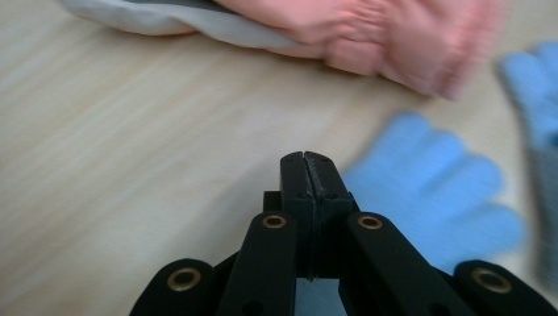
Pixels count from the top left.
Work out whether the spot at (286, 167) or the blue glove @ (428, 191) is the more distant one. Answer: the blue glove @ (428, 191)
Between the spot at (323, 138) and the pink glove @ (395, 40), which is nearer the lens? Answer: the pink glove @ (395, 40)
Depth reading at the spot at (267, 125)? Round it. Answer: 15 cm
